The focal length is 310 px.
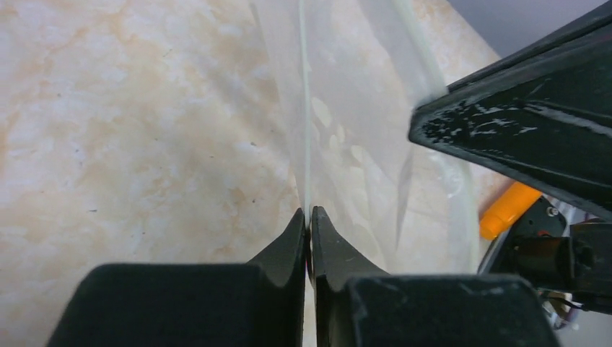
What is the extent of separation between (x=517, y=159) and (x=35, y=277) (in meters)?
0.340

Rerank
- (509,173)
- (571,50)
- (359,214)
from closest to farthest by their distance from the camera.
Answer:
(571,50) → (509,173) → (359,214)

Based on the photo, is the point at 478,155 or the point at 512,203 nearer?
the point at 478,155

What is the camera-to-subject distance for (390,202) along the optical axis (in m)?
0.382

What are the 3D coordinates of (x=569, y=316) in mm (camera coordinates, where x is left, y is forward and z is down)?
(-341, 407, 188)

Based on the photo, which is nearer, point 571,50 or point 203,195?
point 571,50

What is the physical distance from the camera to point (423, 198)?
0.398 m

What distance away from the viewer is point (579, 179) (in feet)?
0.329

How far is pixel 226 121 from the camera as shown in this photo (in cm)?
32.6

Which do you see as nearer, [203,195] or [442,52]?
[203,195]

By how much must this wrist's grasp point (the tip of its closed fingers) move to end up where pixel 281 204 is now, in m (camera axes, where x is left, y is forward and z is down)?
(0.031, 0.178, 0.013)

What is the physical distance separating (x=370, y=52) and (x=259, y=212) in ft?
0.812

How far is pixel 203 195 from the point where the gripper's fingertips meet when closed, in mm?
187

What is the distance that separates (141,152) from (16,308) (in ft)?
0.504

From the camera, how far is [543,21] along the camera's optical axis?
467mm

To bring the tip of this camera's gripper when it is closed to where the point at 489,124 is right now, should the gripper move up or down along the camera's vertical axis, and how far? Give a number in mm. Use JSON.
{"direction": "up", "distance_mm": 35}

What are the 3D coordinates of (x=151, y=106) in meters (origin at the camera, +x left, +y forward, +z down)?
(0.157, 0.306, -0.066)

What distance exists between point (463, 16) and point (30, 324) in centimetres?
63.6

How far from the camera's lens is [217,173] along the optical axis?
1.025 ft

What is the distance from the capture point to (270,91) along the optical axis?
13.74 inches

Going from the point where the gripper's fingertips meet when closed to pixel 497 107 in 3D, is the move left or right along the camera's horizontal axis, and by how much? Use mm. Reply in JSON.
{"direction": "right", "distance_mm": 59}

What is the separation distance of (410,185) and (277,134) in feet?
0.585

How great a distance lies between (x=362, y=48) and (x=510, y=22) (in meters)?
0.285

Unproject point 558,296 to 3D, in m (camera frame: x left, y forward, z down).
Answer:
(-0.318, 0.397, 0.158)

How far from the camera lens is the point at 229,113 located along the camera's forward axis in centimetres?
32.9

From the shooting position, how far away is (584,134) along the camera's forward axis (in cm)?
9.3

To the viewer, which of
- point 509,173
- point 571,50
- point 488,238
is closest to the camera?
point 571,50
